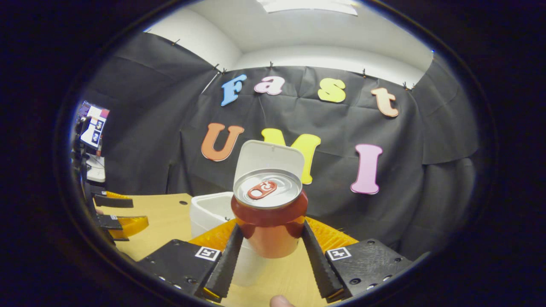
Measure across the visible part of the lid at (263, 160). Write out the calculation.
Actual size ≈ 19.7 cm
Opposite edges: (237, 161), (304, 160)
Size in pixels = sqrt((304 - 237)^2 + (161 - 160)^2) = 67 px
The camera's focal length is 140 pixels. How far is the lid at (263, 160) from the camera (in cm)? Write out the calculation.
Distance from the camera = focal length * actual size / size in pixels = 140 * 19.7 / 67 = 41.2 cm
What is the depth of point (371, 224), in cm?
51.5
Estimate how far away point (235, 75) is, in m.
1.07
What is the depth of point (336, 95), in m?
0.76
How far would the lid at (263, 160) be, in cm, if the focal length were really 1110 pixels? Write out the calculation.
Distance from the camera = focal length * actual size / size in pixels = 1110 * 19.7 / 67 = 326.4 cm
